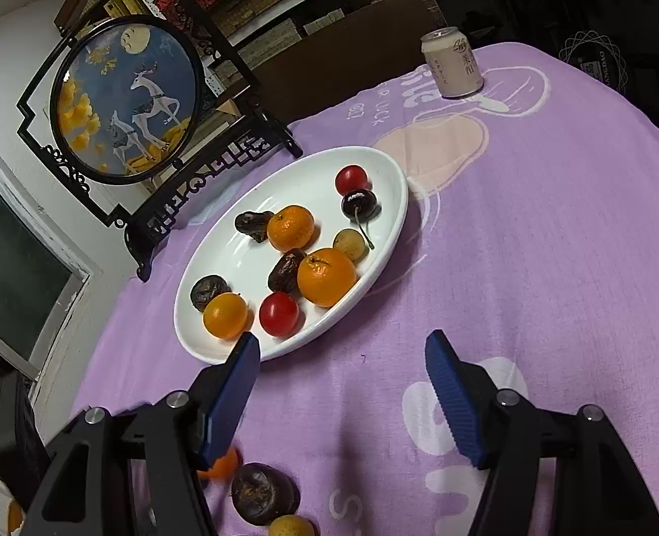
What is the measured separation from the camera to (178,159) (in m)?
0.493

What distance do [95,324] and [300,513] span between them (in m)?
1.408

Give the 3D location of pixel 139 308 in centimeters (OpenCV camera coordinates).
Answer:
(-32.4, 7.1, 46.0)

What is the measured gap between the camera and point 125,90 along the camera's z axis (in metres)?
0.382

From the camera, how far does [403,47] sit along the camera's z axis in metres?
0.846

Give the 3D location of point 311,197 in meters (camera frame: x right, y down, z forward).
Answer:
(-0.020, -0.079, 0.343)

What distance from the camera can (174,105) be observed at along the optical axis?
434mm

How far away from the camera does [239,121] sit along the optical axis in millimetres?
487

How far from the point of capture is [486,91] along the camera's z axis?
31.6cm

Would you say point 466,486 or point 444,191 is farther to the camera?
point 444,191

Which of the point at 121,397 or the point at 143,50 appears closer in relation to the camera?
the point at 121,397

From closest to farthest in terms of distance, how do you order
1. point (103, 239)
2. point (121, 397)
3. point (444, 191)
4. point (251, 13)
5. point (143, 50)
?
point (444, 191) < point (121, 397) < point (143, 50) < point (251, 13) < point (103, 239)

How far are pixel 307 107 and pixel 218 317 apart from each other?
106.9cm

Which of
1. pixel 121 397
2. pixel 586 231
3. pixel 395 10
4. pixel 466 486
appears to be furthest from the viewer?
pixel 395 10

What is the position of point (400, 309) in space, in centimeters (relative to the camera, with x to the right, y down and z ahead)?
(4.6, 2.7, 20.0)

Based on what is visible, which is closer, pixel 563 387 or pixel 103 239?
pixel 563 387

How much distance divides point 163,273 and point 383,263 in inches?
16.17

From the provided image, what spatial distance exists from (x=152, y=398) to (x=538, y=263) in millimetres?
370

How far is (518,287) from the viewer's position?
0.157 meters

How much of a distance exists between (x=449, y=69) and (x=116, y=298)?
1496mm

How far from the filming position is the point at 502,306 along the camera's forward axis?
0.157 meters

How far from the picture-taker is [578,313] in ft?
0.412

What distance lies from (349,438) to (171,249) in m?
0.484
